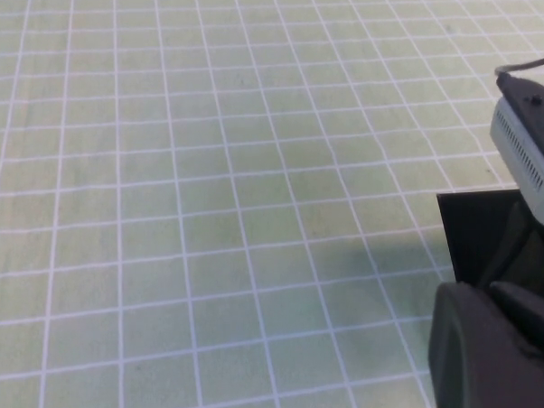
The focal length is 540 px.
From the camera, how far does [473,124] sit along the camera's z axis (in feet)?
1.785

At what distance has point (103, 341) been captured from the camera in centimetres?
36.7

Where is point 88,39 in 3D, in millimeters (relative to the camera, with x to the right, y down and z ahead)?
(-199, -179, 598)

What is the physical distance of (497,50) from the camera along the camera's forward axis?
63.6 centimetres

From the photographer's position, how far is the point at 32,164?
47.0 cm

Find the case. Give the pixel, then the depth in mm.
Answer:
(472,233), 373 mm

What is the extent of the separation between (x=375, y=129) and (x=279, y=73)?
0.124 m

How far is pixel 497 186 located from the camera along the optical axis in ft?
1.591

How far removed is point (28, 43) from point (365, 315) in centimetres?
45.4

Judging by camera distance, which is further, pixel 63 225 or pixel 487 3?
pixel 487 3

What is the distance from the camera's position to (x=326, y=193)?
469 millimetres

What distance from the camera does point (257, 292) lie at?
400mm

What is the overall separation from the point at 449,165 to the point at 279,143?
15.7 centimetres

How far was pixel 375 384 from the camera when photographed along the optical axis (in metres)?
0.359

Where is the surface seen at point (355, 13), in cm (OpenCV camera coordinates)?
(10.1, -23.1, 66.9)

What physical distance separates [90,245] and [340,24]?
15.86 inches

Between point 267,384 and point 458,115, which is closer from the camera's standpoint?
point 267,384

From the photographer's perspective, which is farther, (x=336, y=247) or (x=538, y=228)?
(x=336, y=247)
